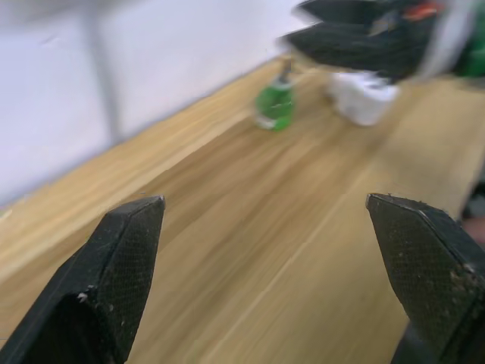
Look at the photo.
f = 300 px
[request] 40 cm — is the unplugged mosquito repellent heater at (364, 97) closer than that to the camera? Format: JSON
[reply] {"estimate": true}
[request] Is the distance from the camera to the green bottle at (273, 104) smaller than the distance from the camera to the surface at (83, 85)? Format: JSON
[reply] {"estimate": false}
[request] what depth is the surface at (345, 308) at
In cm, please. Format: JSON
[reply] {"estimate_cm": 23.9}
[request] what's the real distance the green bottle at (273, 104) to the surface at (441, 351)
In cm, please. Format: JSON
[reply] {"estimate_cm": 29.1}
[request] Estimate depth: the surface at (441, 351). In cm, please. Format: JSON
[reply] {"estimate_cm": 6.4}
